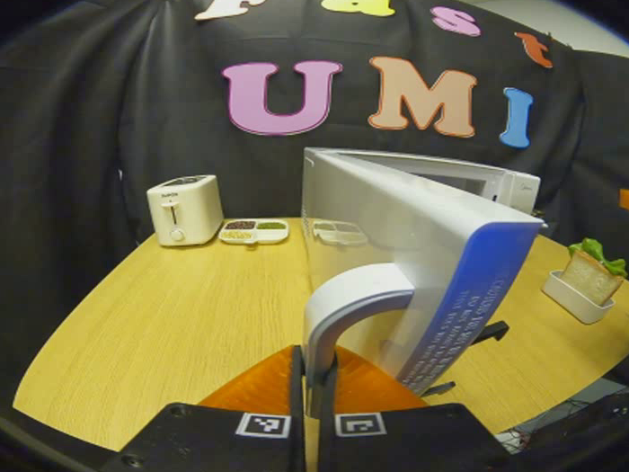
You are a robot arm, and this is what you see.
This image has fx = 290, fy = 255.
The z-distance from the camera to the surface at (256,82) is 63.2cm.
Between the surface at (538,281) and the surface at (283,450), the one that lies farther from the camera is the surface at (538,281).
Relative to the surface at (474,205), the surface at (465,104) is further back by 61.2cm.
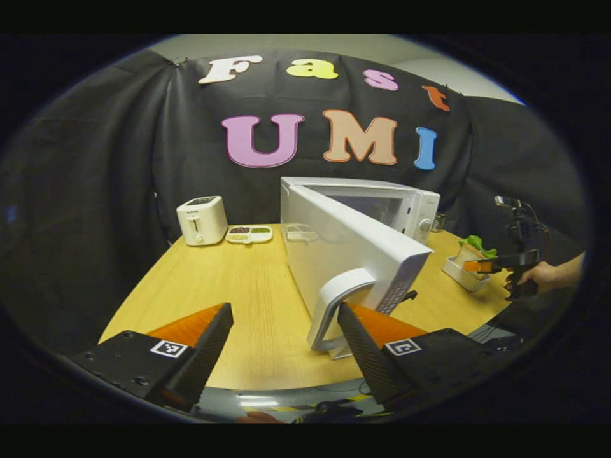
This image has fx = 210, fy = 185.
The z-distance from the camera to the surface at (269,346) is 24.2cm.
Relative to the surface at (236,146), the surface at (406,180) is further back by 20.1cm.
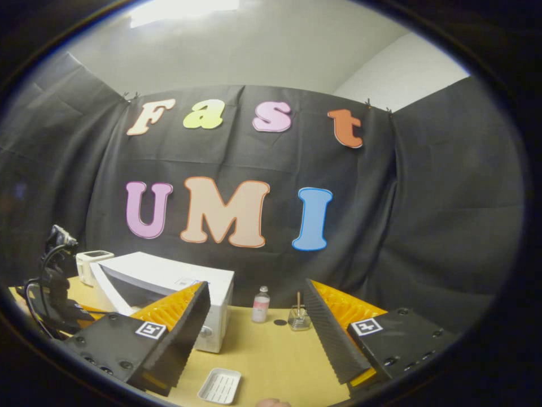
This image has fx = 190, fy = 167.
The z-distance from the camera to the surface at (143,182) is 70.7cm.
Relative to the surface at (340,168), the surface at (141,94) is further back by 16.8cm.
